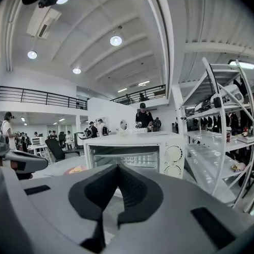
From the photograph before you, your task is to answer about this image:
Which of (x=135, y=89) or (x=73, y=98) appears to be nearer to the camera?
(x=73, y=98)

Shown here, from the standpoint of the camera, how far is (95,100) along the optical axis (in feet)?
15.315

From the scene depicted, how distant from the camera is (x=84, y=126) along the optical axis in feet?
16.911

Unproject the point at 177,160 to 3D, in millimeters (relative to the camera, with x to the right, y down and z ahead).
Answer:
(155, 103, 207)

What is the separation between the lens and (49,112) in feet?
9.780

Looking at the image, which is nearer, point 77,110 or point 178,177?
point 178,177

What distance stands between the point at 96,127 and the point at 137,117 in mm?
1965

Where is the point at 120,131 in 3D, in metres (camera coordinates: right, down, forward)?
(-0.348, 0.216, 4.039)

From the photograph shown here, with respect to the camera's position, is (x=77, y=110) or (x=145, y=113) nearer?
(x=145, y=113)

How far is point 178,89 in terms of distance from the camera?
2.242 metres

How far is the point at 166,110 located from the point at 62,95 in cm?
649.7

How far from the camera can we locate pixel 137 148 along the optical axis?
0.294m

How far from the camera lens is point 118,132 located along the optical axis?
4.064 meters

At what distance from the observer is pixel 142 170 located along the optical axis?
0.084m

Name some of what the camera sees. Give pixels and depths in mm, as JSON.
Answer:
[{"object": "oven", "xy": [133, 154], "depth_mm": 298}]

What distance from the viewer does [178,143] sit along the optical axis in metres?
0.210

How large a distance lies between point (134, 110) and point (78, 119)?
3589 millimetres

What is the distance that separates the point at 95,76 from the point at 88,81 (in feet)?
2.223
